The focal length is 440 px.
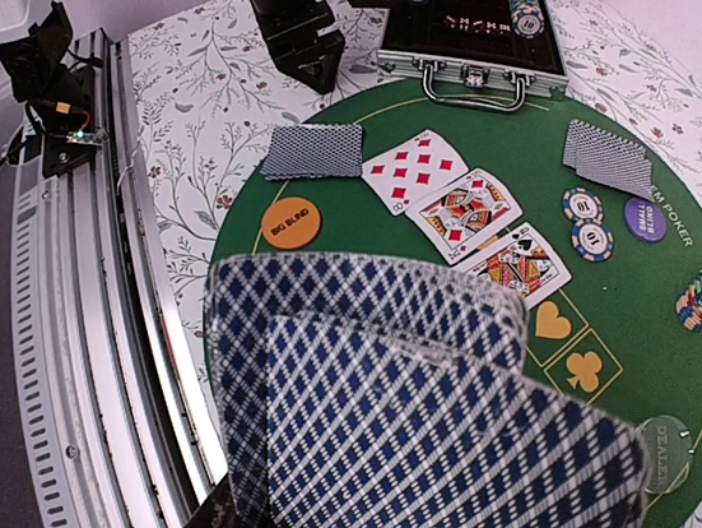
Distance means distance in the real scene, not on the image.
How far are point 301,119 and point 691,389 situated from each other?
16.99 inches

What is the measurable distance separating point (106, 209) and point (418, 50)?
350 mm

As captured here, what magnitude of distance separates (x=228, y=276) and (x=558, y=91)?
444 mm

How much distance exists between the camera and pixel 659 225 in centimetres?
33.1

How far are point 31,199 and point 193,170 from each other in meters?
0.205

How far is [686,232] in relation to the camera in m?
0.330

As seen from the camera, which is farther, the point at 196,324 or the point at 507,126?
the point at 507,126

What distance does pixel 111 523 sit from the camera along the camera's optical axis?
0.247 meters

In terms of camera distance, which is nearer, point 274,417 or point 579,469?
point 579,469

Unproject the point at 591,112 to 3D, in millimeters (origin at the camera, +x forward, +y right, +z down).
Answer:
(400, 260, -162)

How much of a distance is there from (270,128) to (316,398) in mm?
384

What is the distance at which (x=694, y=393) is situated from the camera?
26.6 centimetres

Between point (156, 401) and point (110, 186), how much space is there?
22.6cm

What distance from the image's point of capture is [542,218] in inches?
13.60

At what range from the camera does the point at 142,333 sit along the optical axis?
32.5cm

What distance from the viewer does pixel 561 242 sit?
1.096 feet

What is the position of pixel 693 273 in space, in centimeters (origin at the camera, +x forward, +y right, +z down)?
(31.2, 31.4, 1.0)

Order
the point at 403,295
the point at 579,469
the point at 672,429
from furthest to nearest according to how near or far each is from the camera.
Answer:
1. the point at 672,429
2. the point at 403,295
3. the point at 579,469

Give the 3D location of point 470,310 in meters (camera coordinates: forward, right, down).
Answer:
(0.058, 0.017, 0.006)

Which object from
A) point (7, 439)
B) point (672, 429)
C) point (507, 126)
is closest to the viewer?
point (672, 429)

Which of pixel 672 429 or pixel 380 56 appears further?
pixel 380 56

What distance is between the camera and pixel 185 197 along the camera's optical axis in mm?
374

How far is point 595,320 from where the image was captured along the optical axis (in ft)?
0.987
